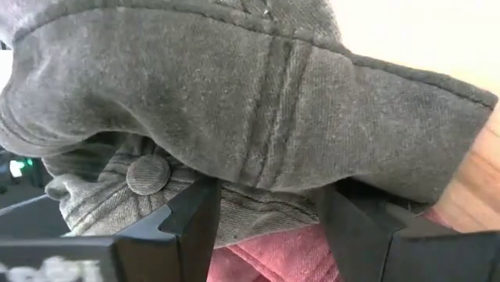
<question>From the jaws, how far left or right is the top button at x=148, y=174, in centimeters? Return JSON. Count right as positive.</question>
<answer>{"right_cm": -5.1}</answer>
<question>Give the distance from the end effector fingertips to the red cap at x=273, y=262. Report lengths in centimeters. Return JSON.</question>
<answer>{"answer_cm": 3.4}</answer>
